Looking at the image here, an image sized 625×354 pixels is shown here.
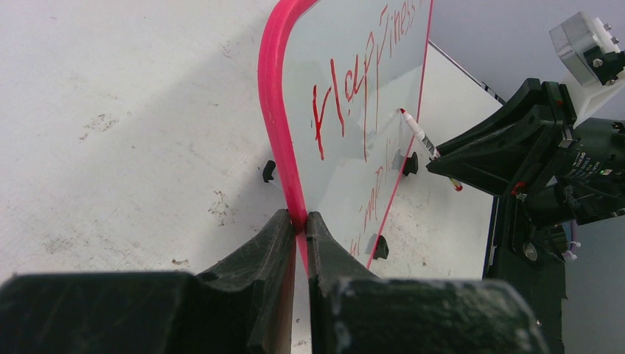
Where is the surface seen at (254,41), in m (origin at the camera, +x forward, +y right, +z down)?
(0.435, -0.077, -0.191)

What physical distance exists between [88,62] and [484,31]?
0.686 meters

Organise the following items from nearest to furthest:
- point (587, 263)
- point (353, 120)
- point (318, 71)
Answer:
point (318, 71) → point (353, 120) → point (587, 263)

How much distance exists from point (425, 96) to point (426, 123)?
6.0cm

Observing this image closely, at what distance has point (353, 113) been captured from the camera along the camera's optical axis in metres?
0.178

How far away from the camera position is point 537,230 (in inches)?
20.43

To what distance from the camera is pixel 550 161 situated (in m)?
0.270

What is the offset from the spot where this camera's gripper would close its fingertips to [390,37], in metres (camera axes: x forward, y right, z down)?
(0.069, 0.060, -0.116)

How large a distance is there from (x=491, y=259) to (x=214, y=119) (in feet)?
1.452

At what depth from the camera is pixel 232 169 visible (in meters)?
0.351

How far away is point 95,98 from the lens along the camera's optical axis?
1.043 feet

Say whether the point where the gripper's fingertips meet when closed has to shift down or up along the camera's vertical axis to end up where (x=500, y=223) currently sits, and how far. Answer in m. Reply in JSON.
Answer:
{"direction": "down", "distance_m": 0.051}

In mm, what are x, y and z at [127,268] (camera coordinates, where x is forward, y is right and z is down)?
(274, -158, 76)

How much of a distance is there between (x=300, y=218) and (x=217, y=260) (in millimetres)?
206

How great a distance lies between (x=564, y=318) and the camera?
1.572 ft

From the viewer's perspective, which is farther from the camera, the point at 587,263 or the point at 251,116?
the point at 587,263

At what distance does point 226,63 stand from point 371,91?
26.2cm

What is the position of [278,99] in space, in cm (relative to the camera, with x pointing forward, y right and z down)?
(9.9, -1.0, -2.5)

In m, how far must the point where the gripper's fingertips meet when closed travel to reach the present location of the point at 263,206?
0.205

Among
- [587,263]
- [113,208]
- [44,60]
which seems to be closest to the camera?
[113,208]

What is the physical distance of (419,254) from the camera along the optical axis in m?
0.414

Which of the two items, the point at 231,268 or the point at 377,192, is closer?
the point at 231,268

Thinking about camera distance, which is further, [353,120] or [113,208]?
[113,208]

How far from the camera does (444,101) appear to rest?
571 millimetres

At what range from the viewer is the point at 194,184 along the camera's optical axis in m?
0.326

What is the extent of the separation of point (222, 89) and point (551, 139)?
0.338 m

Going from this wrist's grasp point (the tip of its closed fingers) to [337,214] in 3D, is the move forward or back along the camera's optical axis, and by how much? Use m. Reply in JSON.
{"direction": "forward", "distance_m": 0.042}
